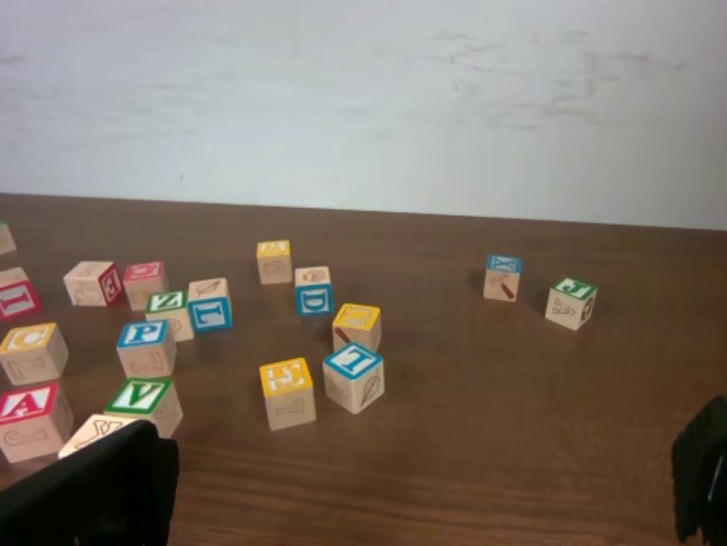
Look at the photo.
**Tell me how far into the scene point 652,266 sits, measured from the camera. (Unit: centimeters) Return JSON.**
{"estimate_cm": 49.9}

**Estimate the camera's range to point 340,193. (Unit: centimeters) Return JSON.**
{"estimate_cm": 64.2}

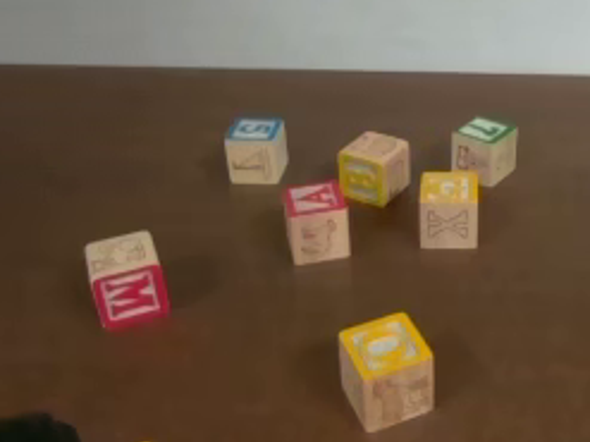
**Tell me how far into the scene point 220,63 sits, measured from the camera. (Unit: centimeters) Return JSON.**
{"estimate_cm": 66.3}

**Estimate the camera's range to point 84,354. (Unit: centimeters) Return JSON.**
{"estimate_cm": 38.2}

